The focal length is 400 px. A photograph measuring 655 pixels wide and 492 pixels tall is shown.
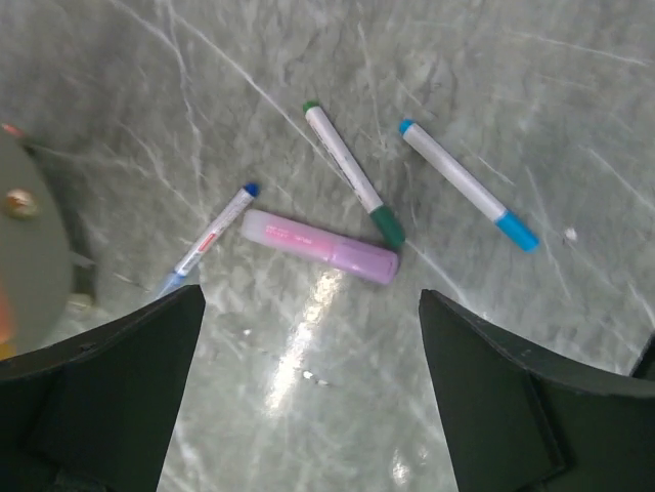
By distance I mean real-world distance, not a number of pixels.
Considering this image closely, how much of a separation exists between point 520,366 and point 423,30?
0.269 meters

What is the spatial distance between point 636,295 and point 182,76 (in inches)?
14.41

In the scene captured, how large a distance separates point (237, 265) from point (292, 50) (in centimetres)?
16.9

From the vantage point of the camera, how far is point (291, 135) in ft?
0.996

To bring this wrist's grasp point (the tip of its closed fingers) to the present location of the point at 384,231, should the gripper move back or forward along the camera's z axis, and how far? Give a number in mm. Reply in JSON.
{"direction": "forward", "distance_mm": 136}

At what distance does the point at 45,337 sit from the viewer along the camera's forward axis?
0.901ft

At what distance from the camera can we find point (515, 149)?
0.271 m

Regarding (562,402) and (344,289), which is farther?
(344,289)

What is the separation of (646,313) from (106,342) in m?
0.311

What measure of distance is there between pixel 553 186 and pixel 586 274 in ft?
0.207

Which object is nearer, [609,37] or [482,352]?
[482,352]

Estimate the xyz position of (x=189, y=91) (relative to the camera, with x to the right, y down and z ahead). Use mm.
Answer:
(-109, -125, 319)

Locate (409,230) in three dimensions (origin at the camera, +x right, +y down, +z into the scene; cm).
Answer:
(6.0, -1.3, 28.9)

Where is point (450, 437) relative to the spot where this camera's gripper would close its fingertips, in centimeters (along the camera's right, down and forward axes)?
(4.2, 3.7, -3.4)

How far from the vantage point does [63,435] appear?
73 mm

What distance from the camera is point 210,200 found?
1.051 feet

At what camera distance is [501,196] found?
0.275 metres

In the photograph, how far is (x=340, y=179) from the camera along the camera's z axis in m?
0.298

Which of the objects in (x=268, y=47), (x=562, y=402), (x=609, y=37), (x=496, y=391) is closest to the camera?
(x=562, y=402)

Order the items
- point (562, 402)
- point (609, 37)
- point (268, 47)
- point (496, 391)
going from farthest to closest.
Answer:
point (268, 47)
point (609, 37)
point (496, 391)
point (562, 402)

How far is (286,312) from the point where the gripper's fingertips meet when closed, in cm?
16.8

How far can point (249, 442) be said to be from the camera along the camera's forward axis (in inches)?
12.80

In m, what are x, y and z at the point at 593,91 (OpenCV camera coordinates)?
(0.175, -0.102, 0.259)

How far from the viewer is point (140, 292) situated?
338 mm

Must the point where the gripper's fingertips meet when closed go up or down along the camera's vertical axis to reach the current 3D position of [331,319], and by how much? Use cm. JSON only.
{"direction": "down", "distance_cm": 3.6}

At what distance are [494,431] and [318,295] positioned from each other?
22.6 cm

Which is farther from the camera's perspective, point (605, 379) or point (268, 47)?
point (268, 47)
